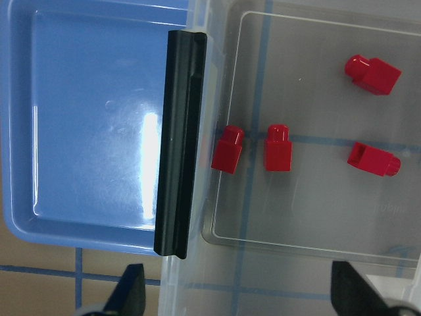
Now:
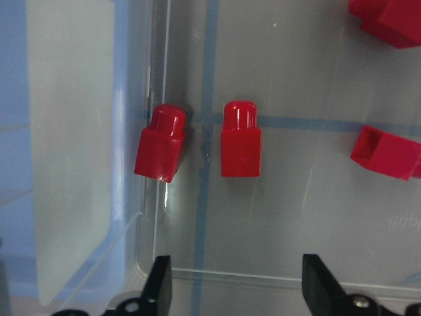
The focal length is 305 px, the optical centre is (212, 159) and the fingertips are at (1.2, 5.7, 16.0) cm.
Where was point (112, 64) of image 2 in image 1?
[212, 102]
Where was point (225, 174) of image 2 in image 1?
[268, 169]
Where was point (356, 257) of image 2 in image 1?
[353, 232]
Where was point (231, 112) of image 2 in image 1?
[272, 131]
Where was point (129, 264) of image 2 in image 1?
[198, 235]
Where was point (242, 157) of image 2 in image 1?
[280, 159]
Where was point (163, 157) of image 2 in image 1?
[230, 158]
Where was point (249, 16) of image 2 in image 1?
[284, 74]
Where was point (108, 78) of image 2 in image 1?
[211, 110]
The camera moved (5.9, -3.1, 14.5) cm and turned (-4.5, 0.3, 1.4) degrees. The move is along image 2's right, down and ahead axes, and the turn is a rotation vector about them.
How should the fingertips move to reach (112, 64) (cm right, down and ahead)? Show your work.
Same point in image 1: (212, 102)
Lens distortion: small
Corrected for the turn = (212, 102) rotated by (4.5, -0.3, -1.4) degrees = (209, 77)
Disparity in x = 209 - 112 = 97 px
Pixels from centre = 209 - 212 = -3 px
Depth = (focal length × move right - pixels from centre × move ahead) / disparity = (305 × 5.9 - (-3) × 14.5) / 97 = (1799.5 - (-43.5)) / 97 = 1843 / 97 = 19.0 cm
Right of the camera = (x - centre x) × depth / focal length = (112 - 212) × 19.0 / 305 = -6.2 cm
Down from the camera = (y - centre y) × depth / focal length = (64 - 159) × 19.0 / 305 = -5.9 cm
Offset = (right, down, depth) - fingertips = (-6.2, -5.9, 19.0) - (1.2, 5.7, 16.0) = (-7.4, -11.6, 3.0) cm
If I closed now, would that point be between the fingertips? no
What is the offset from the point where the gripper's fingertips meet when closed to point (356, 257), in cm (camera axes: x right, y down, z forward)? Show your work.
Same point in image 1: (353, 232)
Lens distortion: small
Corrected for the turn = (353, 232) rotated by (4.5, -0.3, -1.4) degrees = (350, 204)
Disparity in y = 204 - 257 = -53 px
Pixels from centre = 204 - 159 = 45 px
Depth = (focal length × move down - pixels from centre × move ahead) / disparity = (305 × (-3.1) - 45 × 14.5) / (-53) = (-945.5 - 652.5) / (-53) = -1598 / (-53) = 30.2 cm
Right of the camera = (x - centre x) × depth / focal length = (356 - 212) × 30.2 / 305 = 14.3 cm
Down from the camera = (y - centre y) × depth / focal length = (257 - 159) × 30.2 / 305 = 9.7 cm
Offset = (right, down, depth) - fingertips = (14.3, 9.7, 30.2) - (1.2, 5.7, 16.0) = (13.1, 4.0, 14.2) cm
If I closed now, would that point be between the fingertips? no
